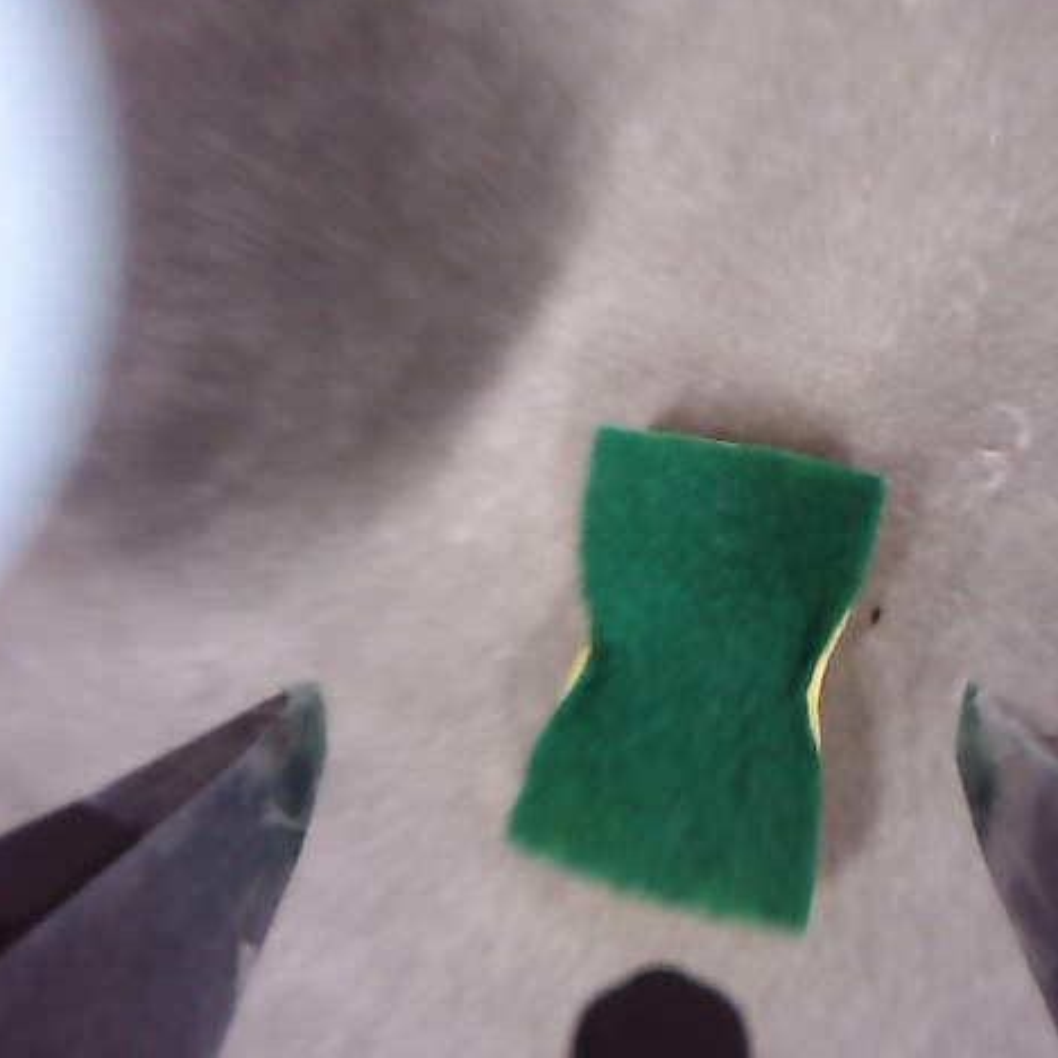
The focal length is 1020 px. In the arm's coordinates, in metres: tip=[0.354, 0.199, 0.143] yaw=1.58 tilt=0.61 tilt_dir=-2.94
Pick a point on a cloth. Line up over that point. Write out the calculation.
Cloth: at (706, 677)
Going straight down, the gripper lands at: (696, 726)
Gap right in the picture ~ 0.002 m
Gap up in the picture ~ 0.011 m
Picture right, in the arm's axes = (cos(yaw), sin(yaw)) = (cos(1.58), sin(1.58)) = (-0.009, 1.000)
Picture up, in the arm's axes = (-sin(yaw), cos(yaw)) = (-1.000, -0.009)
Move = gap right * picture right + gap up * picture up = 0.002 * (-0.009, 1.000) + 0.011 * (-1.000, -0.009) = (-0.011, 0.002) m
Goal = tip + move = (0.354, 0.199) + (-0.011, 0.002) = (0.343, 0.201) m
Length of the move = sqrt((-0.011)**2 + 0.002**2) = 0.011 m
Lined up to begin with (within 0.02 m)? 0.011 < 0.02, so yes
